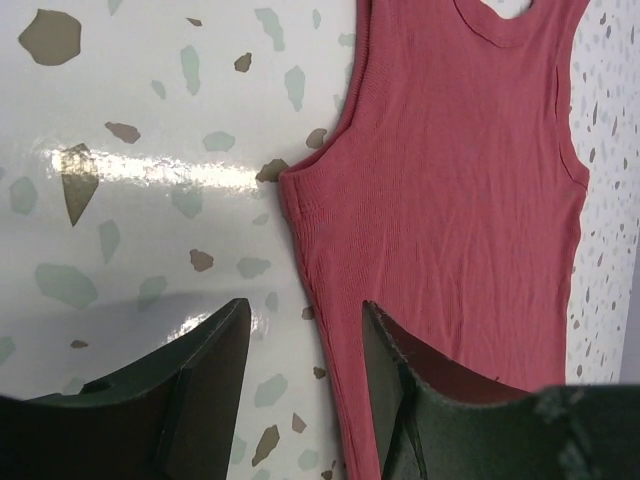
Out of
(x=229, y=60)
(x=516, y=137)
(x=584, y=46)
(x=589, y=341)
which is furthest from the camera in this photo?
(x=589, y=341)

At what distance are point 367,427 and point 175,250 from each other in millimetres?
162

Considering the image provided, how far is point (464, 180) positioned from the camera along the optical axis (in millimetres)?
277

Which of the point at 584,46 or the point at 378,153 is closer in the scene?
the point at 378,153

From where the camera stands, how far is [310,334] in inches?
8.00

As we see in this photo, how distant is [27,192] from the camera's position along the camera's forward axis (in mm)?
122

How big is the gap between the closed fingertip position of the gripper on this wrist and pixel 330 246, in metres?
0.06

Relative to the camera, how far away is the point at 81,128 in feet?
0.42

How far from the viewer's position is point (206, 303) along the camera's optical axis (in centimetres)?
16.5

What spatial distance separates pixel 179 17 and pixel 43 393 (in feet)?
0.47

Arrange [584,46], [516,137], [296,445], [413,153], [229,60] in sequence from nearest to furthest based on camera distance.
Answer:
[229,60] < [296,445] < [413,153] < [516,137] < [584,46]

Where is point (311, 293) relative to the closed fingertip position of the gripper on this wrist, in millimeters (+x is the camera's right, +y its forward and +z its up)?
(1, 50, -1)

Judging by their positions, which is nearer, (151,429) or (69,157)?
(151,429)

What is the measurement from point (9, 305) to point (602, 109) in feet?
1.82

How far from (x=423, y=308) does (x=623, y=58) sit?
44.8 centimetres

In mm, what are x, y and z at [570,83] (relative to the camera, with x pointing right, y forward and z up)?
(238, 375, 156)

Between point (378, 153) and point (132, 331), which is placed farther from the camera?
point (378, 153)

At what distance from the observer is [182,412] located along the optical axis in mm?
75

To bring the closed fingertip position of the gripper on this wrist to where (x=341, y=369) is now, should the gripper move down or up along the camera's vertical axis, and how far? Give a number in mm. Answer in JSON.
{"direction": "down", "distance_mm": 46}

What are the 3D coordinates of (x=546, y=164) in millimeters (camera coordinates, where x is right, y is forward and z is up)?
(206, 361, 74)

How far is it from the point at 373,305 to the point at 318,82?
0.378ft

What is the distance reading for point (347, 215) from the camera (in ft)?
0.68

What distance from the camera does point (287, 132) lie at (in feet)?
0.59

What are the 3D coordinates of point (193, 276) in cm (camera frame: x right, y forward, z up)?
(-5.5, 16.0, -1.4)

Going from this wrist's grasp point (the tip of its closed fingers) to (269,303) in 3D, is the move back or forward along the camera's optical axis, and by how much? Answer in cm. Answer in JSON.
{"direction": "forward", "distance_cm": 3.7}

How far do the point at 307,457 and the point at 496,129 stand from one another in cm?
26.3

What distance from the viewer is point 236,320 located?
12.1 centimetres
